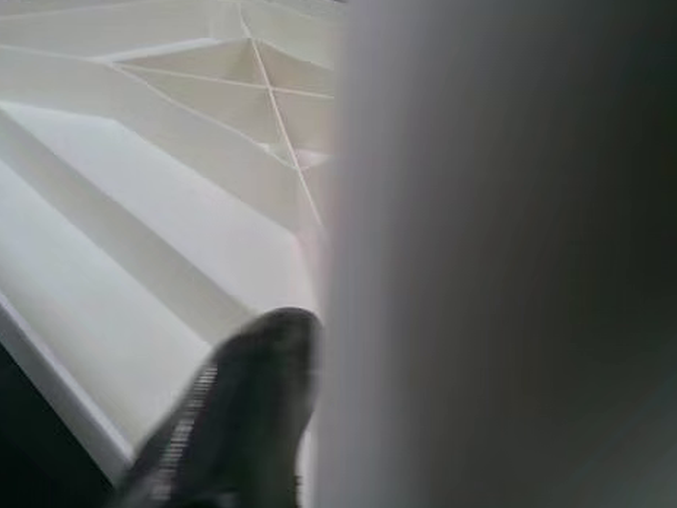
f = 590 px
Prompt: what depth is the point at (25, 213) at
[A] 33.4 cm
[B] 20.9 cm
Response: B

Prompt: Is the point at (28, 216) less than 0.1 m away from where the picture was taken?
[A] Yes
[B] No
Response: B

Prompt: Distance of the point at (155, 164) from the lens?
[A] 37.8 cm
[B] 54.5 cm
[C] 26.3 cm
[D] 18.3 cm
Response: C

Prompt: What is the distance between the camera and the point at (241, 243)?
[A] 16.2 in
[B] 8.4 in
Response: B

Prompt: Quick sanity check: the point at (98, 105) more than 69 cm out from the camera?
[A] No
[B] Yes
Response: A

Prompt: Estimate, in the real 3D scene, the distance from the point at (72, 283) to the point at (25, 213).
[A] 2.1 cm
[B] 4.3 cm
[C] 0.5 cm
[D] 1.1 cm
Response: B

